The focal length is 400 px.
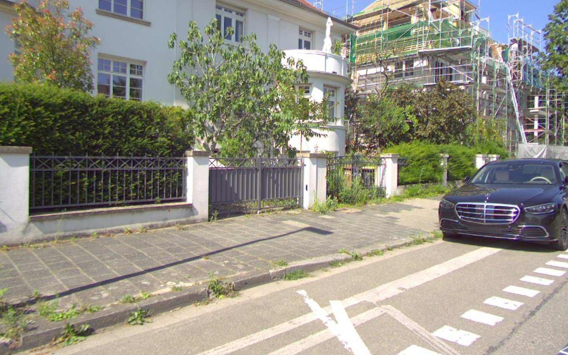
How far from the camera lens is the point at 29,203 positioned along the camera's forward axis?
5883 millimetres

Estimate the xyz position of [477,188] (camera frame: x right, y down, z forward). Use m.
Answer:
(3.63, 0.18, 7.91)

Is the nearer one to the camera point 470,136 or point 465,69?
point 470,136

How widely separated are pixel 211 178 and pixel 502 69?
31.0 meters

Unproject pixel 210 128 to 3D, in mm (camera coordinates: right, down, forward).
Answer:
(-3007, -1920, 15976)

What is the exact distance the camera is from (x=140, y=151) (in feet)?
23.4

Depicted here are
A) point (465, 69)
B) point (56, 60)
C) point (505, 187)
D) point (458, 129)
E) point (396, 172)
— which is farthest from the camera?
point (465, 69)

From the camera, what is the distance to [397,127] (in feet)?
67.3

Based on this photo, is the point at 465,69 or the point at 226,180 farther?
the point at 465,69

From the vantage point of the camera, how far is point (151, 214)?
7.11 meters

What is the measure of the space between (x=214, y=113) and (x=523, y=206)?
9.40 meters

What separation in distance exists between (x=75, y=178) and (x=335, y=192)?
22.6 feet

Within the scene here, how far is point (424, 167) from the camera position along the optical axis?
46.4 ft

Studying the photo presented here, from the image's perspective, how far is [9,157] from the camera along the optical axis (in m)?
5.47

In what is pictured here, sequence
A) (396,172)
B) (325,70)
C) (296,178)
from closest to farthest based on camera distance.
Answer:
(296,178) < (396,172) < (325,70)

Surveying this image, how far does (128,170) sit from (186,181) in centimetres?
115

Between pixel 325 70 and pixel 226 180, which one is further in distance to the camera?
pixel 325 70

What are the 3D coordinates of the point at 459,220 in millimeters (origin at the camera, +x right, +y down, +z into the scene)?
(3114, 731, 7525)

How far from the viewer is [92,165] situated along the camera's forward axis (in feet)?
21.5

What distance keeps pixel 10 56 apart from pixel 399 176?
11.1 meters

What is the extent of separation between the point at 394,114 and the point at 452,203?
13749 mm

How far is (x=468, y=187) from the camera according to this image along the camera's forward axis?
803 cm

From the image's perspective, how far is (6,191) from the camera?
547cm
